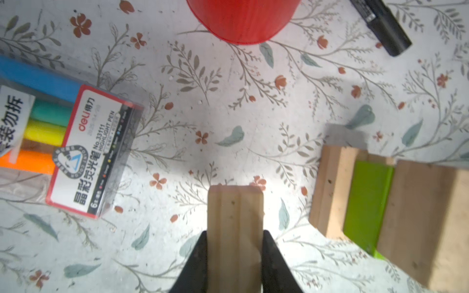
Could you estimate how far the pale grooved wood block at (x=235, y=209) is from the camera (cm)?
Roughly 8.3 centimeters
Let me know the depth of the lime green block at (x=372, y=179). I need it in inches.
Roughly 4.8 inches
